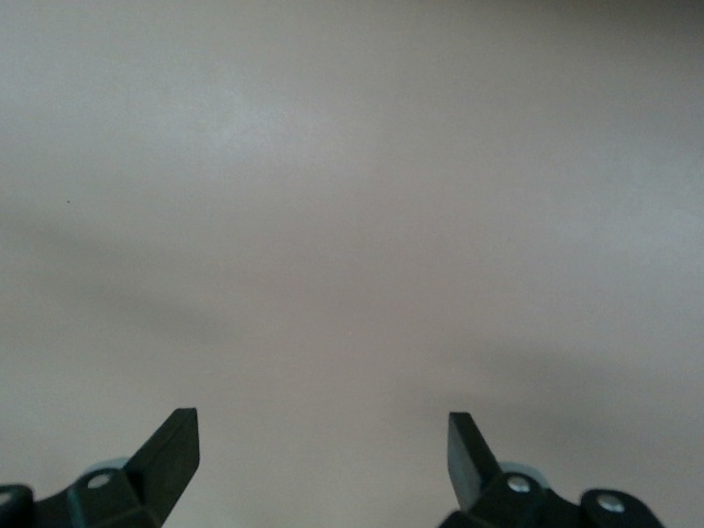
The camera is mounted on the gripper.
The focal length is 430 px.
nearer of point (637, 508) and point (163, 164) = Point (637, 508).
point (229, 197) camera range = 529 millimetres.
point (241, 329) distance to camera = 547 millimetres.
point (365, 26) observed depth = 488 millimetres.
point (198, 50) depth estimate = 513 millimetres.
